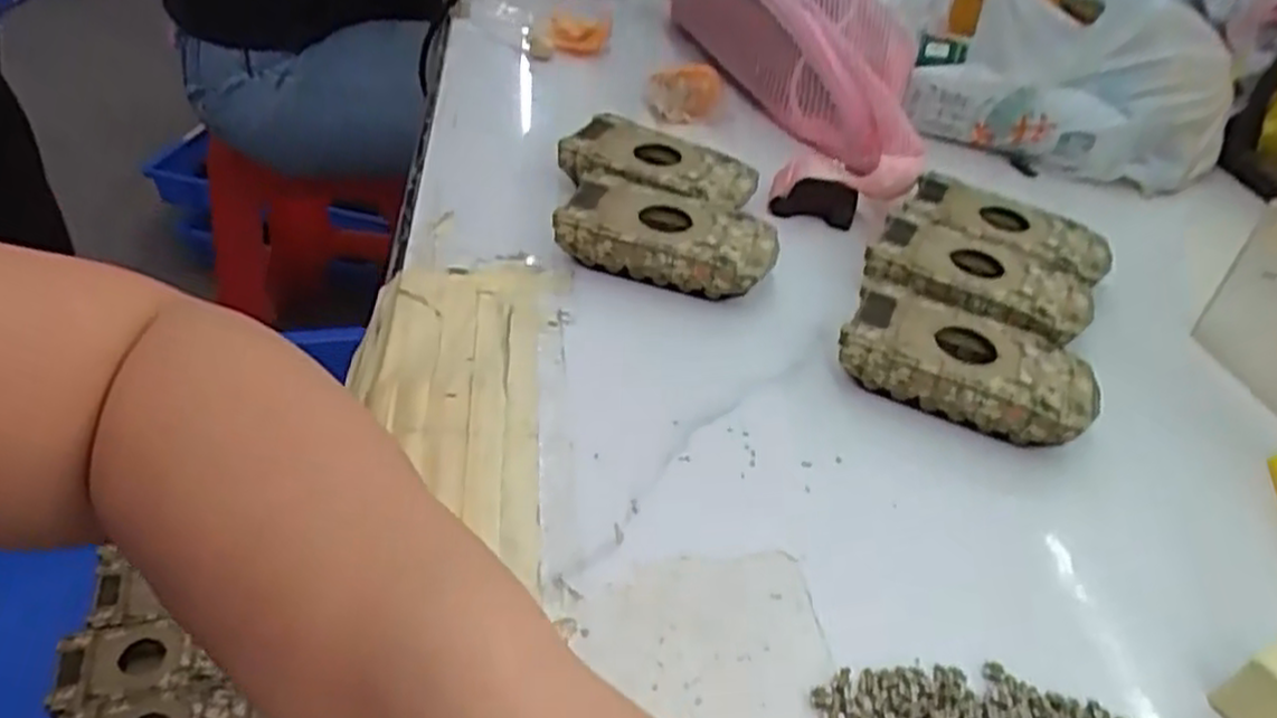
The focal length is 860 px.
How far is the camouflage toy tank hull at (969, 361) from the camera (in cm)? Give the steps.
Opposite edges: (844, 325), (1098, 414)
Actual size ≈ 10.9 cm
Size in pixels = √((1098 - 844)² + (414 - 325)²) = 269 px
Distance from the camera = focal length · actual size / size in pixels = 860 · 10.9 / 269 = 34.8 cm
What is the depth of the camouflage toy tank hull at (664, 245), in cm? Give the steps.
Opposite edges: (556, 208), (773, 267)
Actual size ≈ 10.3 cm
Size in pixels = √((773 - 556)² + (267 - 208)²) = 225 px
Distance from the camera = focal length · actual size / size in pixels = 860 · 10.3 / 225 = 39.4 cm
